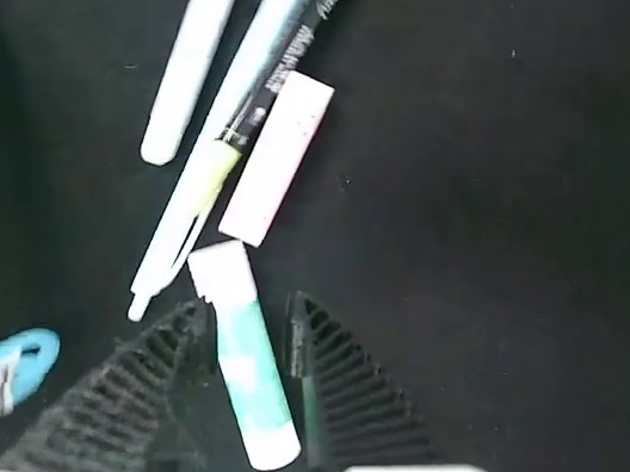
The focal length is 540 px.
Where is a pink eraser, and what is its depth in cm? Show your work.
Position in the image: (275, 154)
Edges: (238, 238), (313, 78)
Apparent size = √((313 − 238)² + (238 − 78)²) = 177 px
Real size ≈ 6.1 cm
Depth = focal length × real size ÷ apparent size = 540 × 6.1 ÷ 177 = 18.6 cm
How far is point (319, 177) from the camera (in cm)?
19.9
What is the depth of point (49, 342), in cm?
20.3
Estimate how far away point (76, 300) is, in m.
0.205
